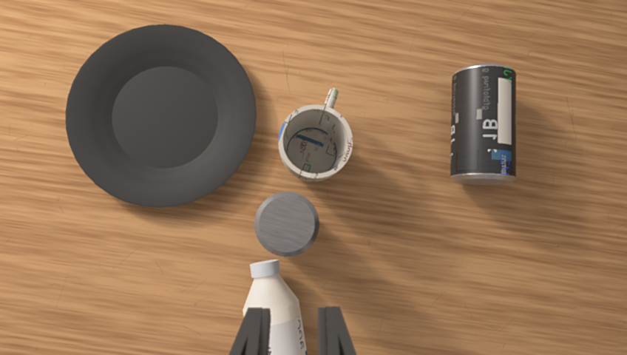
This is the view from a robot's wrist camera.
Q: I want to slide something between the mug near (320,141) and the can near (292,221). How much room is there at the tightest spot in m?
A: 0.02
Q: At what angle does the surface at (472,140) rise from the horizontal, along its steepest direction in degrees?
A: 42
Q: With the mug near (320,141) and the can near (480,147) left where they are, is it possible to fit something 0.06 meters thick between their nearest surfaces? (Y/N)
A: Y.
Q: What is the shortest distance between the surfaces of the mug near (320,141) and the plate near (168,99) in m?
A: 0.03
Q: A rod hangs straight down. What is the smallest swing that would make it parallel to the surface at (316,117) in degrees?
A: 2
